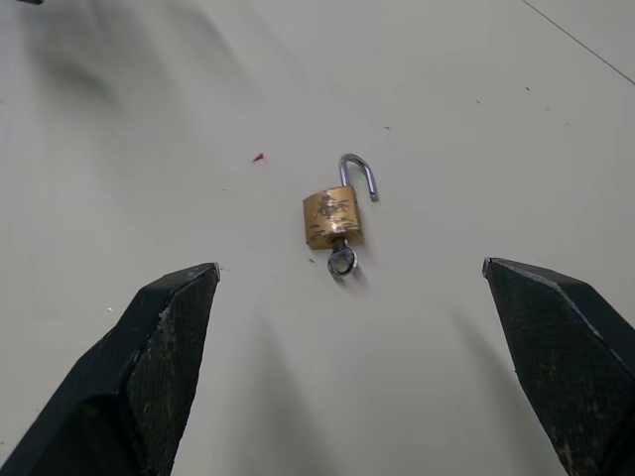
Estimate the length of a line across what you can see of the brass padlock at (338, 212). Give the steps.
Actual span ≈ 2.6 cm
Endpoints: (303, 201), (359, 219)
Span in pixels = √((359 − 303)² + (219 − 201)²) = 59 px
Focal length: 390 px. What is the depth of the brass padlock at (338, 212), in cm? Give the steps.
Depth = focal length × actual span / span in pixels = 390 × 2.6 / 59 = 17.2 cm
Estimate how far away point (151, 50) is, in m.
0.239
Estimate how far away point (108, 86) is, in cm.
22.1
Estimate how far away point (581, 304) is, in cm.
6.8
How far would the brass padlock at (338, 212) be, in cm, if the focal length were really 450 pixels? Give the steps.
Depth = focal length × actual span / span in pixels = 450 × 2.6 / 59 = 19.8 cm
